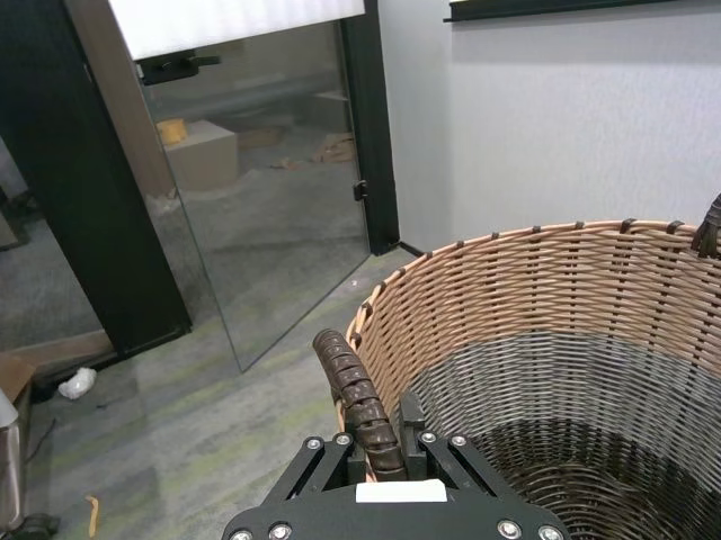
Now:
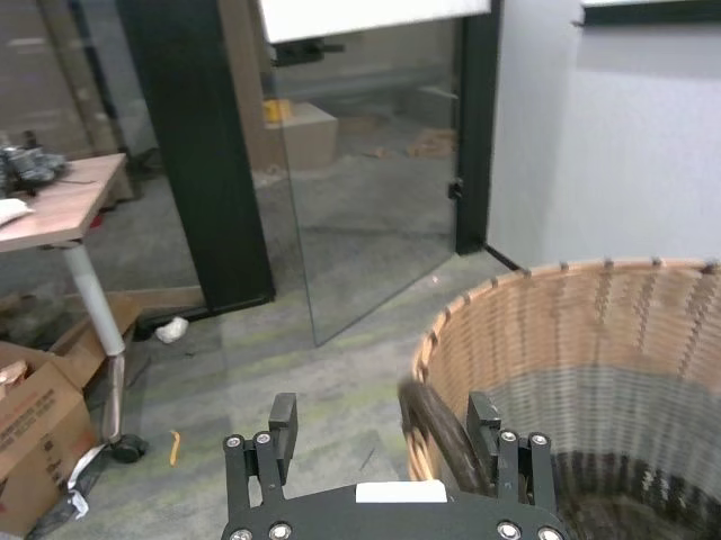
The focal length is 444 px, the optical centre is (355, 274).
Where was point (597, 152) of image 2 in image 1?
[486, 141]
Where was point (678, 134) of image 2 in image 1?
[552, 116]
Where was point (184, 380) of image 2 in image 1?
[98, 436]
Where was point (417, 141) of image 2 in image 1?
[316, 148]
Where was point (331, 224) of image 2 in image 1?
[240, 242]
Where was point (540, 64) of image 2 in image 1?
[422, 63]
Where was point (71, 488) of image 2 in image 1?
out of view
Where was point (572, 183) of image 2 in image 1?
[469, 173]
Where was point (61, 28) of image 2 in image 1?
out of view
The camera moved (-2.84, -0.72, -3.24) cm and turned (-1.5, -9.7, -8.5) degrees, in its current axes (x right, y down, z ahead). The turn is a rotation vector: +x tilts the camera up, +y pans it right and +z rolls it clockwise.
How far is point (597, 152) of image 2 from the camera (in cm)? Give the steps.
Same point in image 1: (486, 141)
Lens distortion: small
Without the rotation = (486, 141) rotated by (1.5, 9.7, 8.5) degrees = (595, 147)
Shift in y = 147 - 152 = -5 px, too small to triangulate
Depth by eye ≈ 143.1 cm
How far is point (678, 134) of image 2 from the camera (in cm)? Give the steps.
Same point in image 1: (552, 116)
Lens distortion: small
Without the rotation = (552, 116) rotated by (1.5, 9.7, 8.5) degrees = (678, 126)
Shift in y = 126 - 134 = -8 px, too small to triangulate
Depth by eye ≈ 117.6 cm
